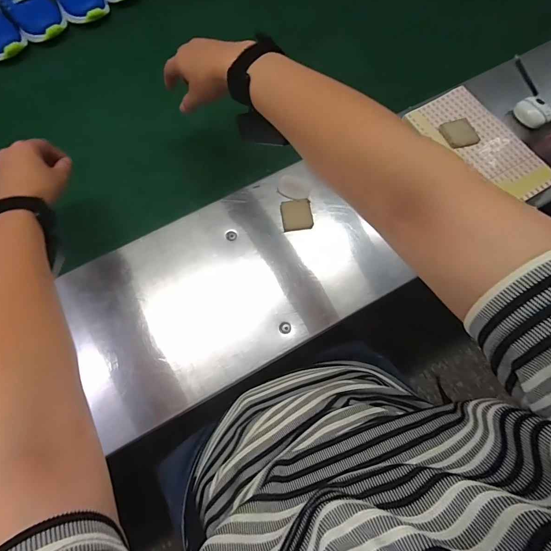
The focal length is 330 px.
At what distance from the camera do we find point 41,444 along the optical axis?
18.3 cm

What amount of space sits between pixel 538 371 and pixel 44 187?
0.450 meters

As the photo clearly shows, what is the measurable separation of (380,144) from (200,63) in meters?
0.223

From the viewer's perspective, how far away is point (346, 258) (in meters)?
0.602

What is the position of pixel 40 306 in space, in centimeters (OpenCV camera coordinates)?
(-18.7, 2.4, 24.6)

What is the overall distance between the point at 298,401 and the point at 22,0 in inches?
33.22

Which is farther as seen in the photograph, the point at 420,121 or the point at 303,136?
the point at 420,121

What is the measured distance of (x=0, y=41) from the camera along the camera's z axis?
0.540m

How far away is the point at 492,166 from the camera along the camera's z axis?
524mm

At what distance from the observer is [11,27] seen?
1.804 feet

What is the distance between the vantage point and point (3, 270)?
0.238 meters

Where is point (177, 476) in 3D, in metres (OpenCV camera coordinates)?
(-0.136, 0.275, 0.451)

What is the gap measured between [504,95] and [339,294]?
0.490 metres

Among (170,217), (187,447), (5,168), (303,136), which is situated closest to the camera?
(303,136)

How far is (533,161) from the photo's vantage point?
52.7 cm

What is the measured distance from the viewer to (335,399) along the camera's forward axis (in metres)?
0.380

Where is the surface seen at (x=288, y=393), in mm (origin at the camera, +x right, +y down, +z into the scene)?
(13, 143, 409)

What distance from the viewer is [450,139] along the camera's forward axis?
0.520m

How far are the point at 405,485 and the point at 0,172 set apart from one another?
1.523 feet

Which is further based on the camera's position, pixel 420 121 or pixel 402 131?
pixel 420 121

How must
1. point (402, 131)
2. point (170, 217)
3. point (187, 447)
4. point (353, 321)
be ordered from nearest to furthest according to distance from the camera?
1. point (402, 131)
2. point (187, 447)
3. point (170, 217)
4. point (353, 321)

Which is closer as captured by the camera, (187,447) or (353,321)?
(187,447)

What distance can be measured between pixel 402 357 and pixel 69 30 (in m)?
0.885
